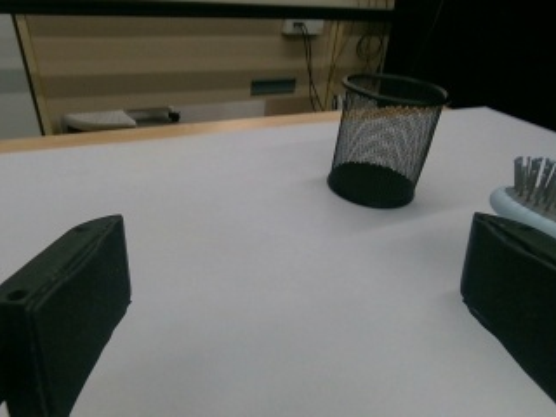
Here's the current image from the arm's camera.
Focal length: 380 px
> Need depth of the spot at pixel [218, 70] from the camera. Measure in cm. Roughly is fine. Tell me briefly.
The camera sees the spot at pixel [218, 70] at a depth of 148 cm.
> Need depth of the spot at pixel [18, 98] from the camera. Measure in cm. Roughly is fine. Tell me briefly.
The camera sees the spot at pixel [18, 98] at a depth of 118 cm.
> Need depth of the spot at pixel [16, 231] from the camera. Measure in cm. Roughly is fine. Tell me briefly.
The camera sees the spot at pixel [16, 231] at a depth of 26 cm.
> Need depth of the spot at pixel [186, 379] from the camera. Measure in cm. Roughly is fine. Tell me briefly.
The camera sees the spot at pixel [186, 379] at a depth of 18 cm.
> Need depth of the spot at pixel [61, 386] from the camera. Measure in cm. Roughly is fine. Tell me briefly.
The camera sees the spot at pixel [61, 386] at a depth of 6 cm.
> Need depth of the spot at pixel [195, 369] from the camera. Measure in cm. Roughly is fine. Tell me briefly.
The camera sees the spot at pixel [195, 369] at a depth of 19 cm.
